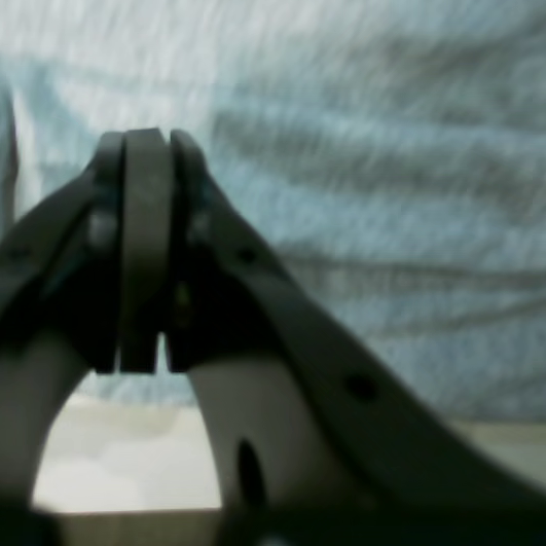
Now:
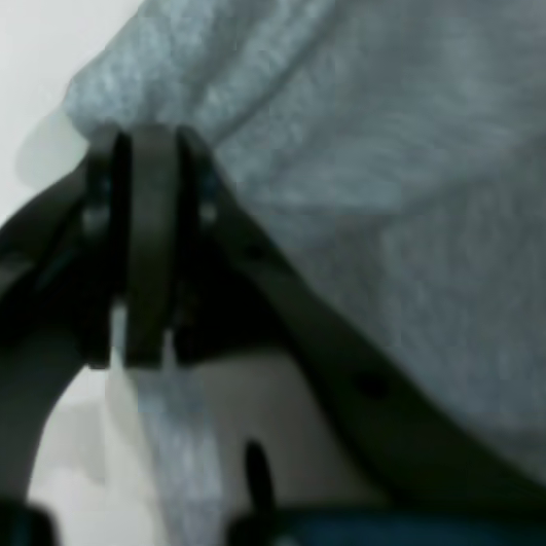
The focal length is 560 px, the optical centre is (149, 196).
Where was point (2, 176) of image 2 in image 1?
out of view
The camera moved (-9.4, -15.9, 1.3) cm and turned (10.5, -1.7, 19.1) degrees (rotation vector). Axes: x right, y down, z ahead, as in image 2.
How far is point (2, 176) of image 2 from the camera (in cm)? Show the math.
Match in image 1: out of view, so can't triangulate
Depth ~ 18.5 cm
